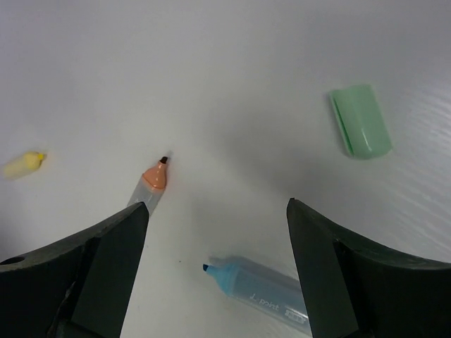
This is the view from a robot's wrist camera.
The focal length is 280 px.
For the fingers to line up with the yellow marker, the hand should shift 23.9 cm left.
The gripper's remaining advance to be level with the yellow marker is 14.4 cm.
